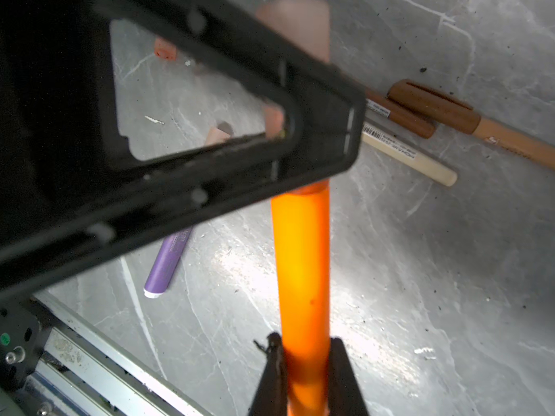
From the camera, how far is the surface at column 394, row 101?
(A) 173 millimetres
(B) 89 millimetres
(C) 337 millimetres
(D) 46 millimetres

A

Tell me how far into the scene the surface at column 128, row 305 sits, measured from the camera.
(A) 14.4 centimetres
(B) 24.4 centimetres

B

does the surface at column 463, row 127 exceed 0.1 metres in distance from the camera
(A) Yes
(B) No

A

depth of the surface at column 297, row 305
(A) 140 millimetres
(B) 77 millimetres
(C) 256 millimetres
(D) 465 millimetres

B

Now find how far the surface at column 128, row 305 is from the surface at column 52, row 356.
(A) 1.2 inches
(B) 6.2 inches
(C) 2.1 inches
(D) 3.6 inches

D

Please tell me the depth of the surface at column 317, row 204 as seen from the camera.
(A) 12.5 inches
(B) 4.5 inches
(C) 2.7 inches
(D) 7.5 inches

C

